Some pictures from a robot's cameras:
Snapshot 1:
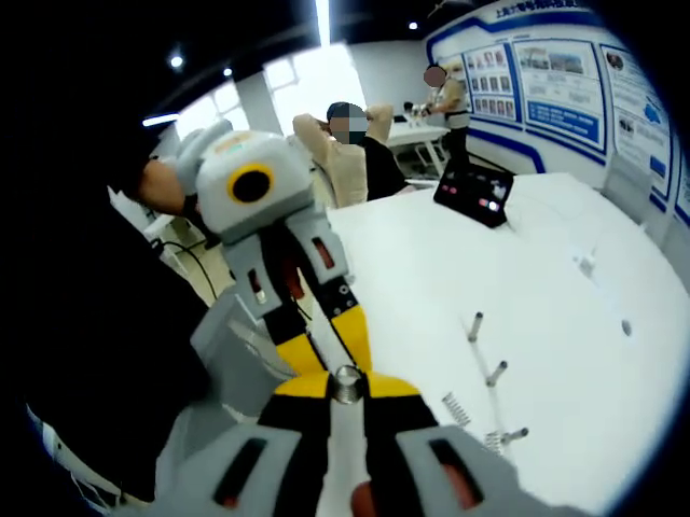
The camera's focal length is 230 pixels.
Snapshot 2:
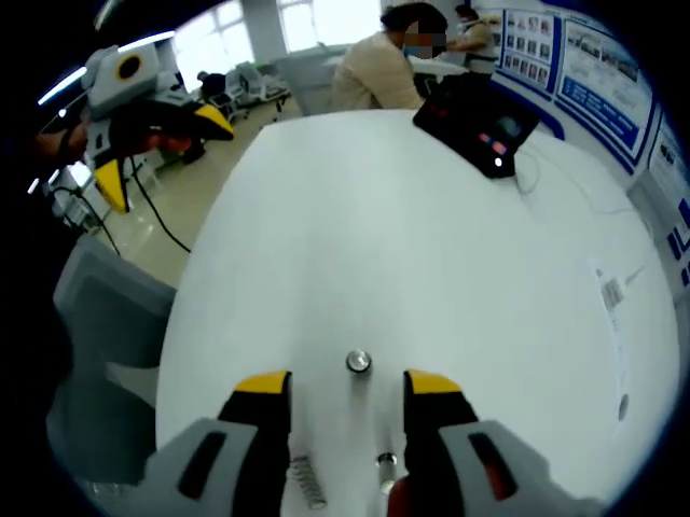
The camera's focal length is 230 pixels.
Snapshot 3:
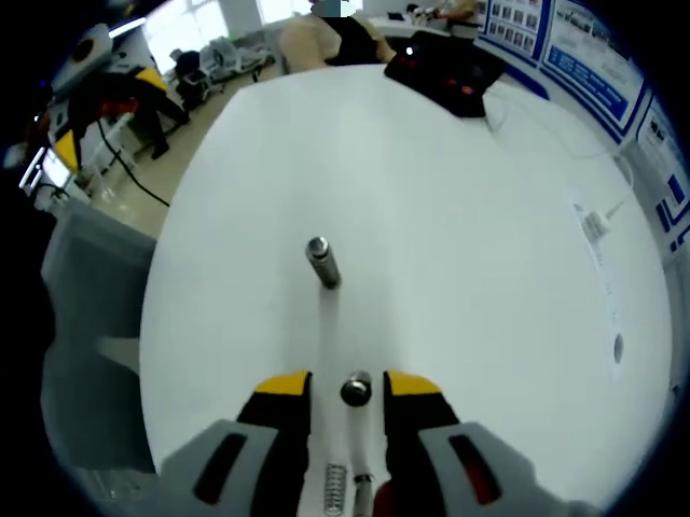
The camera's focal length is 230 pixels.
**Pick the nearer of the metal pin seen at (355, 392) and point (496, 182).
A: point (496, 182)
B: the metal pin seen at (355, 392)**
B

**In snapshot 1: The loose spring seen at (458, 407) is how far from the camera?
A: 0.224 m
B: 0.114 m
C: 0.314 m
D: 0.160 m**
A

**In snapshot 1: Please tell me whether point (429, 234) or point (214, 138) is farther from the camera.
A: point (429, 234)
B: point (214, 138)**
A

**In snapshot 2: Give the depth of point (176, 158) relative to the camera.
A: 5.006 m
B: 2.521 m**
B

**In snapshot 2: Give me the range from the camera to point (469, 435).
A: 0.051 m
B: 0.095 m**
A

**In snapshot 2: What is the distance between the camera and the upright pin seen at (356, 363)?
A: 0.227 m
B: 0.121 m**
B

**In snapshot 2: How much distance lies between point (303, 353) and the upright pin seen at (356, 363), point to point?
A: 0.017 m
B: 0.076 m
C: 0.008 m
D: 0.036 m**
B

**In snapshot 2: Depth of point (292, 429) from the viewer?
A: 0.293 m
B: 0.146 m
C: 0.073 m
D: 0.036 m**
B

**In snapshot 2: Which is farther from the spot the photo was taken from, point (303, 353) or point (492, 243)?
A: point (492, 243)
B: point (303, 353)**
A

